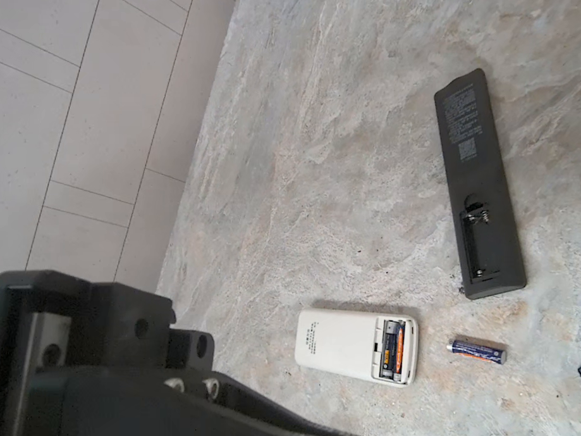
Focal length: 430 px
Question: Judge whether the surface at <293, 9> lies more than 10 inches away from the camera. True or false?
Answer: True.

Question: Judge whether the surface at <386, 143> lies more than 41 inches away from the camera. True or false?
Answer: False.

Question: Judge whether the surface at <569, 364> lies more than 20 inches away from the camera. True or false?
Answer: False.

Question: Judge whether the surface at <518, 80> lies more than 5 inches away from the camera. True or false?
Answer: True.

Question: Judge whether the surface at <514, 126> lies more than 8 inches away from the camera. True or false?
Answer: True.

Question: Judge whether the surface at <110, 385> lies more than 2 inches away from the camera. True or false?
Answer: True.

